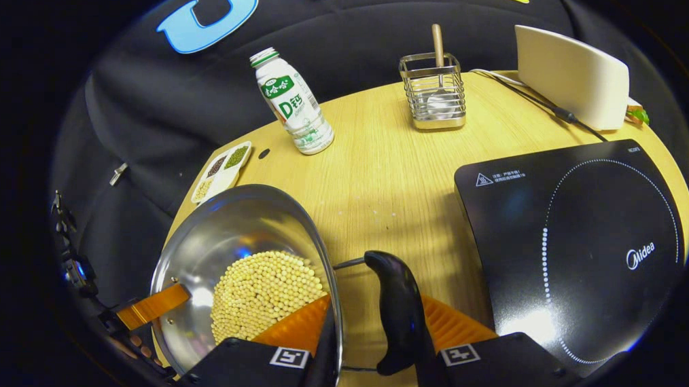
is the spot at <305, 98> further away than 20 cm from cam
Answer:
yes
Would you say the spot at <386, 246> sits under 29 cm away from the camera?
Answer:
yes
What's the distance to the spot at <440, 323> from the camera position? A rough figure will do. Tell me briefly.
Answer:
Roughly 8 cm from the viewpoint.
